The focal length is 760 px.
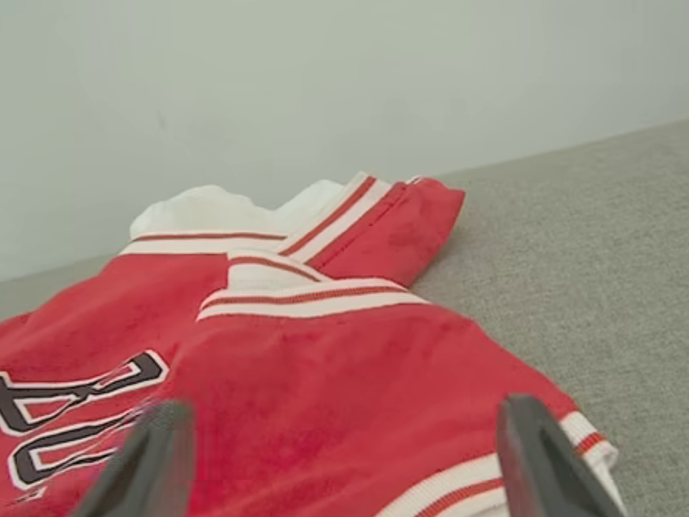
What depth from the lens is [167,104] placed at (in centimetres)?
59.2

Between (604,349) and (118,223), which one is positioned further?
(118,223)

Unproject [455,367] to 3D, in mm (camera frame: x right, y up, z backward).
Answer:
(33, -31, -219)

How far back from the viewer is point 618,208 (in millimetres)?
328

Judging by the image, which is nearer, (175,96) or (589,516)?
(589,516)

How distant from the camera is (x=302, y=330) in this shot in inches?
8.93

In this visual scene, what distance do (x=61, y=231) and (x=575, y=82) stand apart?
0.41 metres

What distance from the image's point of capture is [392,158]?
0.60 meters

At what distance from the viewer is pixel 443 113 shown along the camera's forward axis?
0.58 m

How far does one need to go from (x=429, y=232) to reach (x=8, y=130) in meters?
0.42

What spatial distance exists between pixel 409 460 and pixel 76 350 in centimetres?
15.8

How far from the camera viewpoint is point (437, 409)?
20.8cm

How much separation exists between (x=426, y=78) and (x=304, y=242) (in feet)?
0.98

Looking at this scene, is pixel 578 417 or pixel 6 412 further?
pixel 6 412

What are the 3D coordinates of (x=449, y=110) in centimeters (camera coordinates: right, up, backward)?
(7.9, 10.6, -58.4)

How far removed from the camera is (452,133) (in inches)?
23.27

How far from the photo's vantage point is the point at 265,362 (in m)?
0.22

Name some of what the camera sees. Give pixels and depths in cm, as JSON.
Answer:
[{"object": "garment", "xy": [310, 406], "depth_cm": 21.2}]
